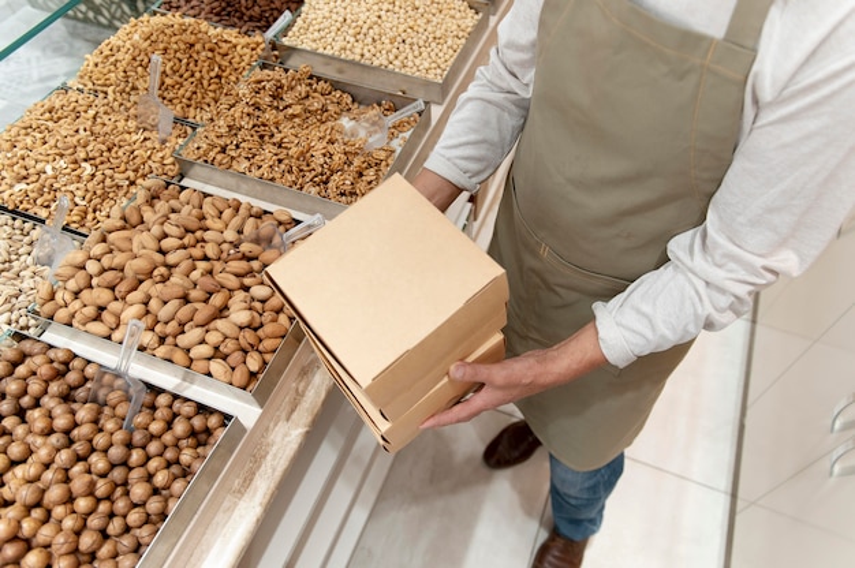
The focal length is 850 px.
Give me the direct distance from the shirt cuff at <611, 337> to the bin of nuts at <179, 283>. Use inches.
23.5 inches
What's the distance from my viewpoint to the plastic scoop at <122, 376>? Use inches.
44.0 inches
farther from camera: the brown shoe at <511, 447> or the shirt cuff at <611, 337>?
the brown shoe
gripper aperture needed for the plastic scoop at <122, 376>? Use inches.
2.6 inches
